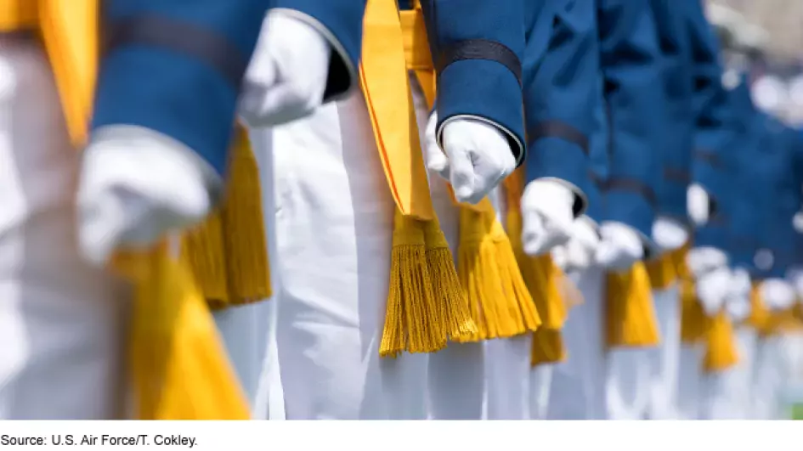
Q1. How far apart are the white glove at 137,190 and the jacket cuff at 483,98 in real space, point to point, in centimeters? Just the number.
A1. 70.1

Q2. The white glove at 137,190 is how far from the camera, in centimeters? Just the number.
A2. 140.9

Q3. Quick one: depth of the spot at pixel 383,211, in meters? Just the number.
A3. 2.101

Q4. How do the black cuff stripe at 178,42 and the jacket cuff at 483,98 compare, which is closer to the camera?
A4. black cuff stripe

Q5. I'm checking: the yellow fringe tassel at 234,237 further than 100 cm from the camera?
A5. yes

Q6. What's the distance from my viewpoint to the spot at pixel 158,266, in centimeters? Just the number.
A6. 151.8

